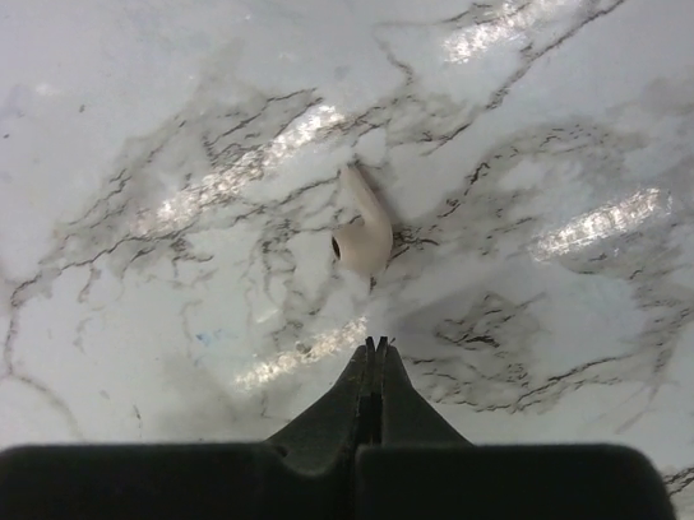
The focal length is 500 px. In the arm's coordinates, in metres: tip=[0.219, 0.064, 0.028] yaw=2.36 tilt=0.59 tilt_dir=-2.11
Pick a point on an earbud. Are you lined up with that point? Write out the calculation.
Earbud: at (362, 242)
Going straight down, the gripper lands at: (387, 339)
Offset right in the picture ≈ -0.007 m
Offset up in the picture ≈ 0.033 m
Picture right, in the arm's axes = (cos(yaw), sin(yaw)) = (cos(2.36), sin(2.36)) = (-0.710, 0.704)
Picture up, in the arm's axes = (-sin(yaw), cos(yaw)) = (-0.704, -0.710)
Move = offset right × picture right + offset up × picture up = -0.007 × (-0.710, 0.704) + 0.033 × (-0.704, -0.710) = (-0.018, -0.028) m
Target = tip + move = (0.219, 0.064) + (-0.018, -0.028) = (0.201, 0.036) m
Length of the move = √((-0.018)² + (-0.028)²) = 0.033 m
Lined up (within 0.02 m)? 0.033 ≥ 0.02, so no
